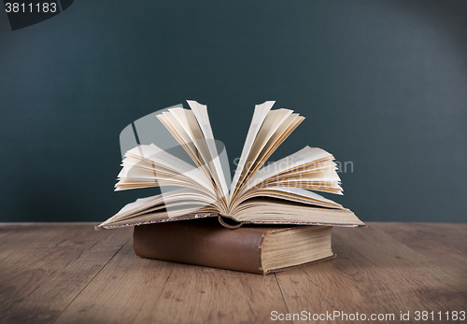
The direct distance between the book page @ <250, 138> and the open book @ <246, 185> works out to 5.4 centimeters.
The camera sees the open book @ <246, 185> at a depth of 54.5 centimeters.
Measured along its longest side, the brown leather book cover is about 21.9 centimeters.
